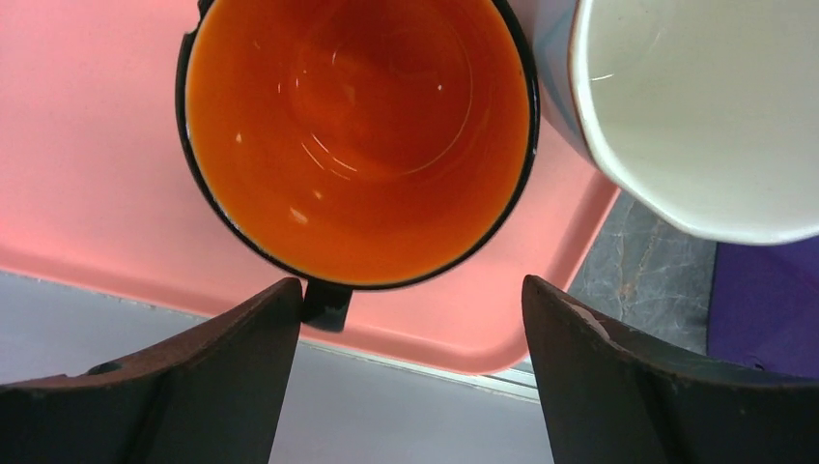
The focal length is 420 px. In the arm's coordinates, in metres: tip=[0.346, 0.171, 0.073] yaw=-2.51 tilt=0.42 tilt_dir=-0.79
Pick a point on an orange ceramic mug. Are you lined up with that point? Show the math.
Orange ceramic mug: pixel (359, 118)
Going straight down, the gripper lands at: (419, 215)
Offset right in the image ≈ -0.024 m
Offset up in the image ≈ 0.049 m
Image right, in the arm's axes = (cos(yaw), sin(yaw)) = (cos(-2.51), sin(-2.51)) = (-0.807, -0.590)
Image up, in the arm's axes = (-sin(yaw), cos(yaw)) = (0.590, -0.807)
Move = offset right × image right + offset up × image up = -0.024 × (-0.807, -0.590) + 0.049 × (0.590, -0.807) = (0.048, -0.025) m
Goal = tip + move = (0.346, 0.171) + (0.048, -0.025) = (0.394, 0.146) m
Length of the move = √(0.048² + (-0.025)²) = 0.054 m
Lined up (within 0.02 m)? 0.054 ≥ 0.02, so no
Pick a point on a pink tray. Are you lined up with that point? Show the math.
Pink tray: pixel (112, 229)
Going straight down, the gripper lands at: (419, 215)
Offset right in the image ≈ -0.156 m
Offset up in the image ≈ -0.008 m
Image right, in the arm's axes = (cos(yaw), sin(yaw)) = (cos(-2.51), sin(-2.51)) = (-0.807, -0.590)
Image up, in the arm's axes = (-sin(yaw), cos(yaw)) = (0.590, -0.807)
Move = offset right × image right + offset up × image up = -0.156 × (-0.807, -0.590) + (-0.008) × (0.590, -0.807) = (0.121, 0.098) m
Goal = tip + move = (0.346, 0.171) + (0.121, 0.098) = (0.467, 0.269) m
Length of the move = √(0.121² + 0.098²) = 0.156 m
Lined up (within 0.02 m)? 0.156 ≥ 0.02, so no
